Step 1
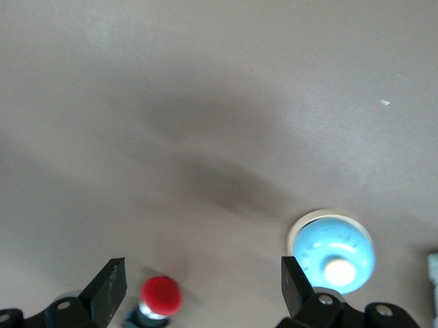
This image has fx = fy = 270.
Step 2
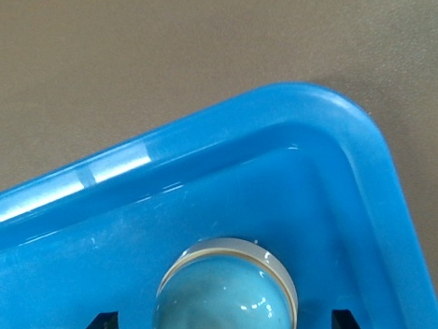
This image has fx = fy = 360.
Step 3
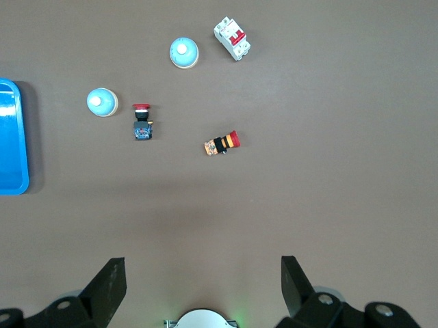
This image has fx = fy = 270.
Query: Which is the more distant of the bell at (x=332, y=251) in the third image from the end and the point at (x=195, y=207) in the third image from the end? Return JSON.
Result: {"result": "point at (x=195, y=207) in the third image from the end"}
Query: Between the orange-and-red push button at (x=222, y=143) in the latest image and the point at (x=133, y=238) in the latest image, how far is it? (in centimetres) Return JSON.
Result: {"result_cm": 32.5}
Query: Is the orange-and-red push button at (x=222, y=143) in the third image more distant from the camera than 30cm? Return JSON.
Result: {"result": true}
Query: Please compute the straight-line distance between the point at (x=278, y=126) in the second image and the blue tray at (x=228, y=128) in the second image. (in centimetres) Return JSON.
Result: {"result_cm": 1.8}
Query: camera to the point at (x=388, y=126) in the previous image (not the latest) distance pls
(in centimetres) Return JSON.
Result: {"result_cm": 14.8}
